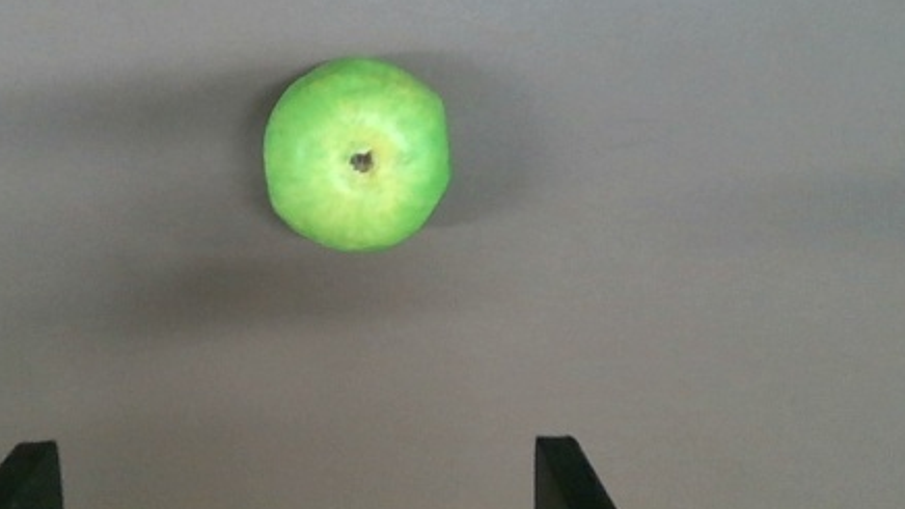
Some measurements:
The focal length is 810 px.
How far do the fingertips need to slide left or right to match up with the apple? Report lengths in cm.
=> Right by 1.5 centimeters.
Point the gripper at the apple: going by the camera picture, up or down?
=> Up.
How far in the gripper's pointing direction does the apple lie beyond the fingertips? Report lengths in cm.
=> Approx. 14.3 centimeters.
